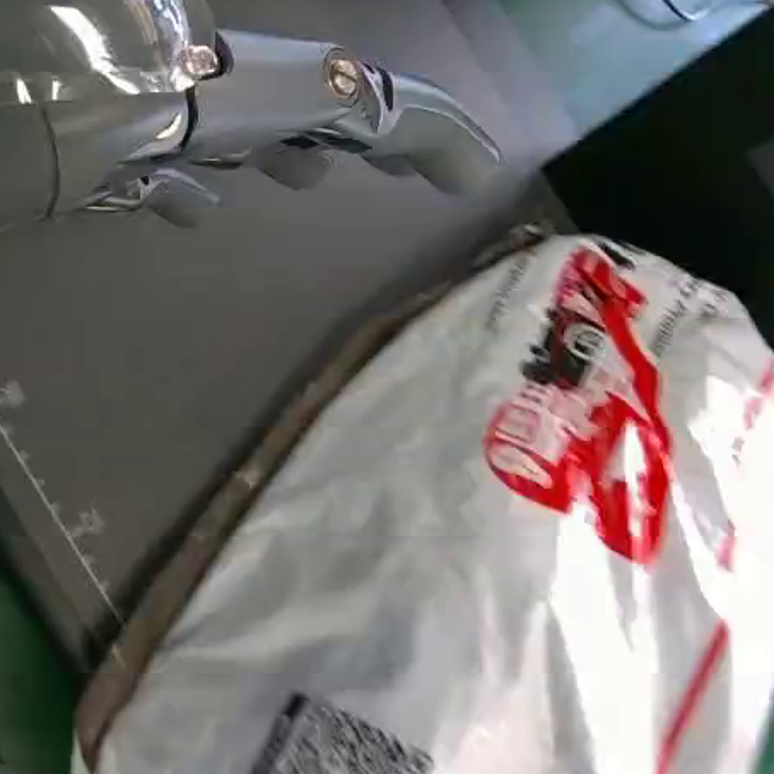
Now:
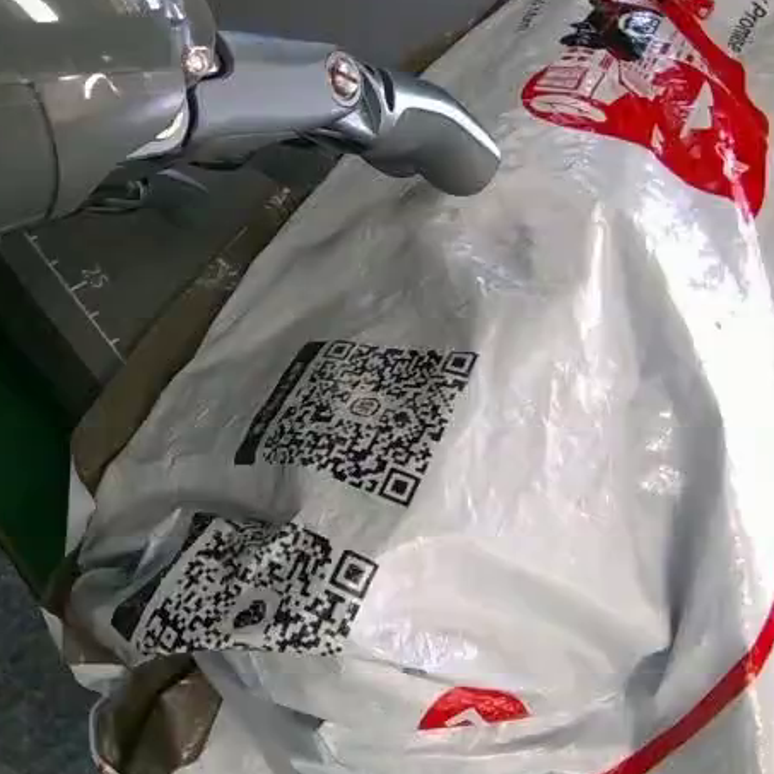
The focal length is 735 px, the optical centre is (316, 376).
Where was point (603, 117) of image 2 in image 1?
[548, 481]
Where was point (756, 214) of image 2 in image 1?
[652, 569]
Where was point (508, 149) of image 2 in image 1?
[472, 513]
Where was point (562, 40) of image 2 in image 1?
[522, 369]
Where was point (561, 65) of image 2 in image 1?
[518, 404]
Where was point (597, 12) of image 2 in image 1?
[552, 331]
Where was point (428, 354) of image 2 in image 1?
[392, 741]
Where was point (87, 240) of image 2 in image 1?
[98, 496]
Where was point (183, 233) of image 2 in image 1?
[182, 487]
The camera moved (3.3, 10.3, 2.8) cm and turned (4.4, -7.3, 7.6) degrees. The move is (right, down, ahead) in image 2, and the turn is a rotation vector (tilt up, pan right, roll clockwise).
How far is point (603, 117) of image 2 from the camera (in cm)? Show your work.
Match in image 1: (548, 481)
Lens distortion: small
With the camera's turn undone = (548, 481) rotated by (-4.4, 7.3, -7.6) degrees = (676, 506)
Parallax in y = 506 - 117 = 389 px
Pixels from centre = 506 - 376 = 130 px
Depth = (focal length * move down - pixels from centre * move ahead) / parallax = (735 * 10.3 - 130 * 2.8) / 389 = (7570.5 - 364) / 389 = 7206.5 / 389 = 18.5 cm
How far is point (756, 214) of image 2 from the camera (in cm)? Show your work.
Match in image 1: (652, 569)
Lens distortion: small
With the camera's turn undone = (652, 569) rotated by (-4.4, 7.3, -7.6) degrees = (812, 590)
Parallax in y = 590 - 214 = 376 px
Pixels from centre = 590 - 376 = 214 px
Depth = (focal length * move down - pixels from centre * move ahead) / parallax = (735 * 10.3 - 214 * 2.8) / 376 = (7570.5 - 599.2) / 376 = 6971.3 / 376 = 18.5 cm
